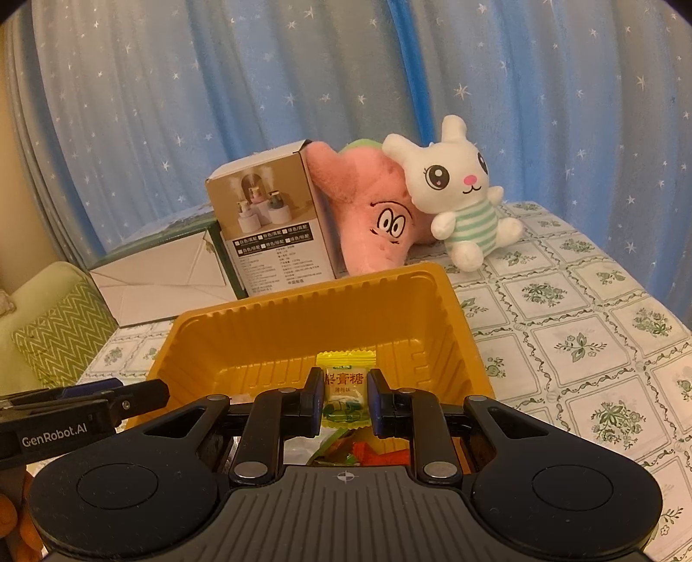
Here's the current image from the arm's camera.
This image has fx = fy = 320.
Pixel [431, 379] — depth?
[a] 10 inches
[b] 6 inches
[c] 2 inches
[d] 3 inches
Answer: [a] 10 inches
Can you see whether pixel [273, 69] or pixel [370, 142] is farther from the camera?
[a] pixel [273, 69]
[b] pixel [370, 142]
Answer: [a] pixel [273, 69]
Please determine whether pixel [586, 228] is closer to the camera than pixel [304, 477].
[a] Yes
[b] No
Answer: [b] No
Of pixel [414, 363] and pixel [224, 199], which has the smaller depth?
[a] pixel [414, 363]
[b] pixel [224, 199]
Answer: [a] pixel [414, 363]
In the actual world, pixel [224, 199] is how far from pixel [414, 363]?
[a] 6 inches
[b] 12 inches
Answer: [b] 12 inches
